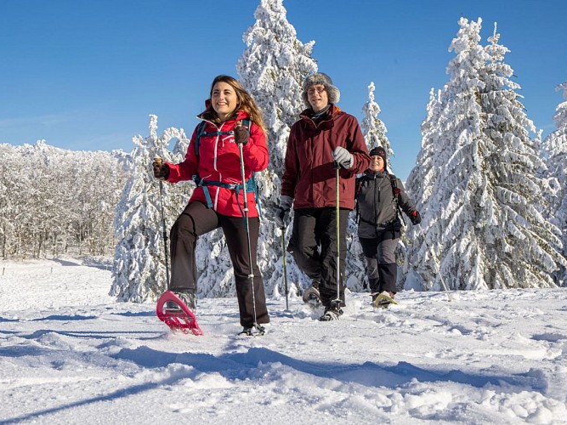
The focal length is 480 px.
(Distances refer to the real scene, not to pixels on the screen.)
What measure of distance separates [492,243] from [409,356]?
14.9 meters

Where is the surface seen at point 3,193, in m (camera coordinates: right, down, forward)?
(-32.63, -2.23, 56.17)

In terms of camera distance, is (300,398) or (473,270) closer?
(300,398)

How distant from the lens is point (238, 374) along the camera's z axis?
261 cm

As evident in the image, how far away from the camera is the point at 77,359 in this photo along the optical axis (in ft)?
9.53

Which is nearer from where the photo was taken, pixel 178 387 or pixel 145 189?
pixel 178 387

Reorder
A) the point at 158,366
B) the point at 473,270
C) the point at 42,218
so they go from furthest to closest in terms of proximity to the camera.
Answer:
1. the point at 42,218
2. the point at 473,270
3. the point at 158,366

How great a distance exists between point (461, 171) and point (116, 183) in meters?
59.3

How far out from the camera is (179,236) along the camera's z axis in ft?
13.3

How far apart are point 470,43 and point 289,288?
11.2 meters

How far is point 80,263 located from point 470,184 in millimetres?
51905

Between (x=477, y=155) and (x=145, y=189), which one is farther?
(x=145, y=189)

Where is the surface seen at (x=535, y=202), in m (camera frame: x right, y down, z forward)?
(9.31, -0.36, 17.61)

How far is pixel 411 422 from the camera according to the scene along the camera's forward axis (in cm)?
194

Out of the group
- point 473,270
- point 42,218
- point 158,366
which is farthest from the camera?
point 42,218

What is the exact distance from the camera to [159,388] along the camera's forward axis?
2.31 meters

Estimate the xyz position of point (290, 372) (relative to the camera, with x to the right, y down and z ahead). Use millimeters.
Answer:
(36, 848, 2537)

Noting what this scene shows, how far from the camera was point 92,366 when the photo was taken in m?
2.74

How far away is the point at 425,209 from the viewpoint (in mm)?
19272

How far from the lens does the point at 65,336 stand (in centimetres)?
394

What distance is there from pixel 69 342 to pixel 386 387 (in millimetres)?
2423

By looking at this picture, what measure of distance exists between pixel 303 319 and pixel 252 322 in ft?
3.87

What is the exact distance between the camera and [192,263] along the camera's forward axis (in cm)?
412
